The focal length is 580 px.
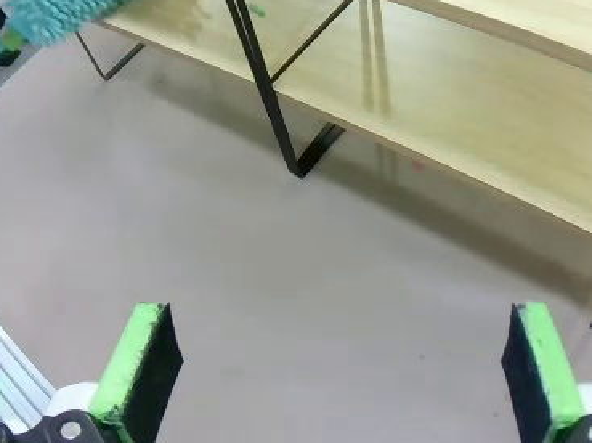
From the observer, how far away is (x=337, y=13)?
0.639 meters

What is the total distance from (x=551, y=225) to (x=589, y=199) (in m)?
0.172

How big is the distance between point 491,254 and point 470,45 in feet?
0.757

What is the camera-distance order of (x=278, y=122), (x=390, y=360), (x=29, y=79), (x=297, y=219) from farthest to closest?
(x=29, y=79)
(x=297, y=219)
(x=278, y=122)
(x=390, y=360)

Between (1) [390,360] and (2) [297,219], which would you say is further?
(2) [297,219]

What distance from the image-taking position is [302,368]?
0.604 meters

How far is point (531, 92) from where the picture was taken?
52.5cm

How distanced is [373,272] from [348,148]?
0.178 m

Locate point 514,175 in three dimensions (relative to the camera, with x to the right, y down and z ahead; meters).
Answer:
(0.191, -0.038, 0.483)

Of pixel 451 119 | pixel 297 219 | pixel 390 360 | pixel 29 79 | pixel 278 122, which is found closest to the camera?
pixel 451 119

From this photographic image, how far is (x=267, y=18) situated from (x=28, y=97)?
523 mm

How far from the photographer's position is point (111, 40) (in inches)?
37.82

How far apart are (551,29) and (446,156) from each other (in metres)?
0.192

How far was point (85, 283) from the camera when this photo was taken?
712 millimetres

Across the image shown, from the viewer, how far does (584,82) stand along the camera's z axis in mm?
519

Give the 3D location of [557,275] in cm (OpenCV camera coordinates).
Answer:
(28.6, 6.3, 59.1)

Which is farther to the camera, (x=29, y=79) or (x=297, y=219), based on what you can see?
(x=29, y=79)

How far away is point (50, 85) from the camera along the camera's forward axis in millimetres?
935

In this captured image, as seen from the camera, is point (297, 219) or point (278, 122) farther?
point (297, 219)

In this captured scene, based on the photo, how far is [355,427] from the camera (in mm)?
559

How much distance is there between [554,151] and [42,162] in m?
0.722

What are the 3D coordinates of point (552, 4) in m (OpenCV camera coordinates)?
(0.170, -0.142, 0.338)

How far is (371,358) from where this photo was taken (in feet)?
1.946
